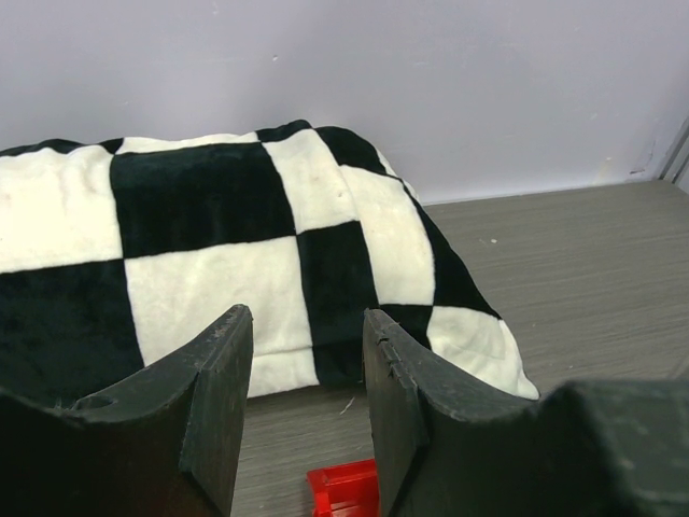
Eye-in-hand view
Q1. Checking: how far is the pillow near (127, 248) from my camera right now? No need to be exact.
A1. 368 millimetres.

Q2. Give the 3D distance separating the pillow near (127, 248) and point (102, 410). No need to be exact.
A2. 336 millimetres.

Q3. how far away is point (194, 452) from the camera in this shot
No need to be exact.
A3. 75 millimetres.

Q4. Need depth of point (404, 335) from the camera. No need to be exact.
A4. 115 millimetres.

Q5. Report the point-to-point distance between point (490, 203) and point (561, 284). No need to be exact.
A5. 196 millimetres.

